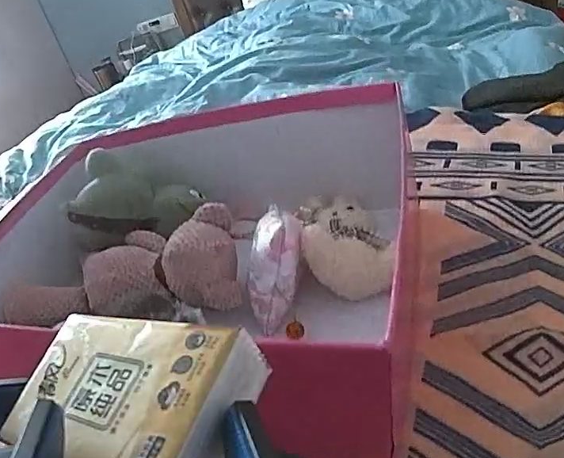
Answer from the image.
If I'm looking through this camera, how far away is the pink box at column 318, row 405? 0.18 m
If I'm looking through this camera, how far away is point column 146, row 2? 2.39 m
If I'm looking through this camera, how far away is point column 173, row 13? 2.38 m
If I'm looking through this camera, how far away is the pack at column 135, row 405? 0.12 m
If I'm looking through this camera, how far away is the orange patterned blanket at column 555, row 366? 0.24 m
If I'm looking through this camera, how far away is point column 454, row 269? 0.32 m
